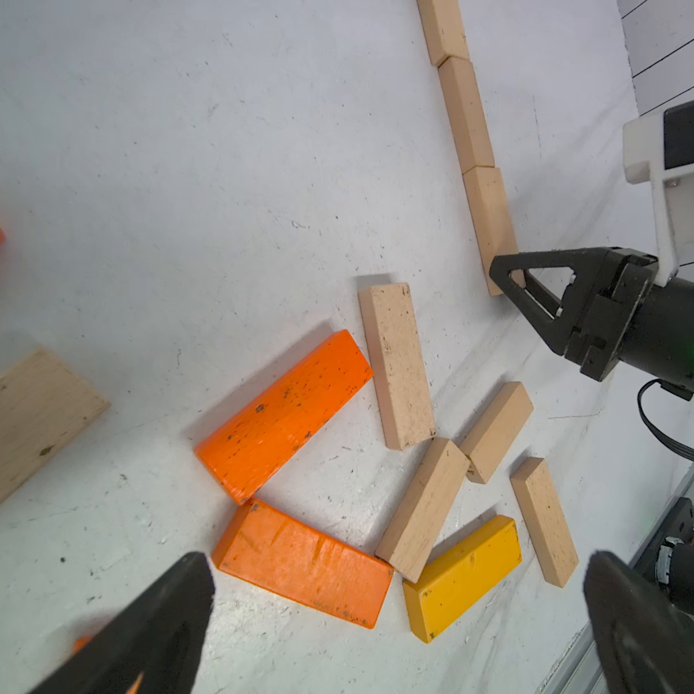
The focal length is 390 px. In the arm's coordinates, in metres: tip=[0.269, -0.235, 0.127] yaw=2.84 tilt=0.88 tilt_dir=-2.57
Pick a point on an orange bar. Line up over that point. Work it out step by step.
Orange bar: pixel (272, 550)
Where the gripper would land: (251, 502)
Error right in the image: about 0.010 m
Error up in the image: about -0.020 m
Image right, in the arm's axes = (cos(yaw), sin(yaw)) = (cos(2.84), sin(2.84)) = (-0.955, 0.297)
Image up, in the arm's axes = (-sin(yaw), cos(yaw)) = (-0.297, -0.955)
Move = error right * image right + error up * image up = 0.010 * (-0.955, 0.297) + (-0.020) * (-0.297, -0.955) = (-0.004, 0.022) m
New position = tip + move = (0.269, -0.235) + (-0.004, 0.022) = (0.265, -0.213) m
Distance to move = sqrt((-0.004)^2 + 0.022^2) = 0.022 m
Already lined up (within 0.02 m)? 0.022 >= 0.02, so no
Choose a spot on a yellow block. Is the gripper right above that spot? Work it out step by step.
Yellow block: pixel (464, 574)
Where the gripper would land: (251, 502)
Error right in the image: about 0.132 m
Error up in the image: about -0.054 m
Image right, in the arm's axes = (cos(yaw), sin(yaw)) = (cos(2.84), sin(2.84)) = (-0.955, 0.297)
Image up, in the arm's axes = (-sin(yaw), cos(yaw)) = (-0.297, -0.955)
Move = error right * image right + error up * image up = 0.132 * (-0.955, 0.297) + (-0.054) * (-0.297, -0.955) = (-0.110, 0.091) m
New position = tip + move = (0.269, -0.235) + (-0.110, 0.091) = (0.159, -0.144) m
Distance to move = sqrt((-0.110)^2 + 0.091^2) = 0.143 m
Lined up (within 0.02 m)? 0.143 >= 0.02, so no
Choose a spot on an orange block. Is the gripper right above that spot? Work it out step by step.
Orange block: pixel (248, 449)
Where the gripper would land: (251, 502)
Error right in the image: about -0.002 m
Error up in the image: about 0.021 m
Image right, in the arm's axes = (cos(yaw), sin(yaw)) = (cos(2.84), sin(2.84)) = (-0.955, 0.297)
Image up, in the arm's axes = (-sin(yaw), cos(yaw)) = (-0.297, -0.955)
Move = error right * image right + error up * image up = -0.002 * (-0.955, 0.297) + 0.021 * (-0.297, -0.955) = (-0.004, -0.021) m
New position = tip + move = (0.269, -0.235) + (-0.004, -0.021) = (0.265, -0.256) m
Distance to move = sqrt((-0.004)^2 + (-0.021)^2) = 0.021 m
Lined up (within 0.02 m)? 0.021 >= 0.02, so no
